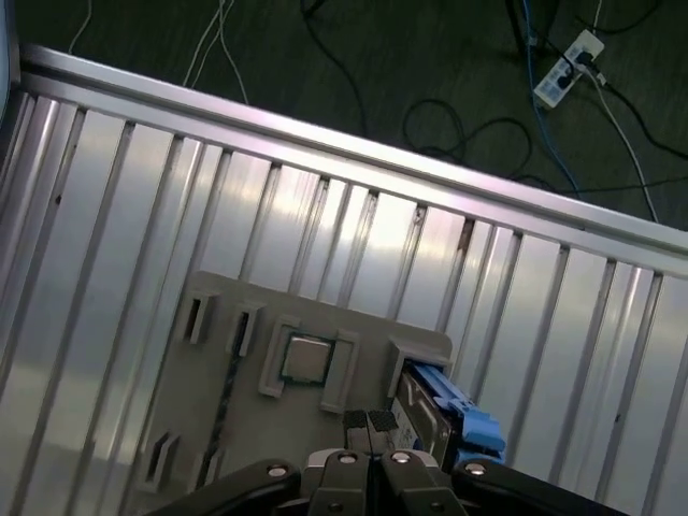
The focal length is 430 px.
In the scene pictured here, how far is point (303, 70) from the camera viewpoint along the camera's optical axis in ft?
3.883

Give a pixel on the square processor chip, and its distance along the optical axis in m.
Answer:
[306, 358], 0.316 m

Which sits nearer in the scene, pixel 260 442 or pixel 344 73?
pixel 260 442

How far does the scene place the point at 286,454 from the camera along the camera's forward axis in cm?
32.3

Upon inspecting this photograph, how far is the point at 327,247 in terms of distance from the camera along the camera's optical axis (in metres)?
0.337

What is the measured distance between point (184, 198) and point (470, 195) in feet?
0.745

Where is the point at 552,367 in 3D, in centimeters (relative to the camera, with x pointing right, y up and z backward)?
(16.8, -8.3, -33.8)

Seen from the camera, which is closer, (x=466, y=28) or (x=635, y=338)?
(x=635, y=338)

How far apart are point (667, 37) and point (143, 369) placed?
1573mm

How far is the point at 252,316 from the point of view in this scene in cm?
30.3

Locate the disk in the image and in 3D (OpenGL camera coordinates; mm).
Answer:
[420, 416], at (42, -81, -223)

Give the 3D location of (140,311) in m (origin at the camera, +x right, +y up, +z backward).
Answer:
(-0.158, -0.038, -0.333)

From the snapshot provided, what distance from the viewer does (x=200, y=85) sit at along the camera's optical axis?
1181mm

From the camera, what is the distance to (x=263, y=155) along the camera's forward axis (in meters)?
0.338

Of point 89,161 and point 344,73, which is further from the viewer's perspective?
point 344,73

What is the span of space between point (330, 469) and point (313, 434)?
0.230 meters

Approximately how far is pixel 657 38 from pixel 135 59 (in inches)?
58.29

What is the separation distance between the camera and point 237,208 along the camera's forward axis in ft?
1.103

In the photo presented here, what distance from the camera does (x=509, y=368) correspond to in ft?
1.107
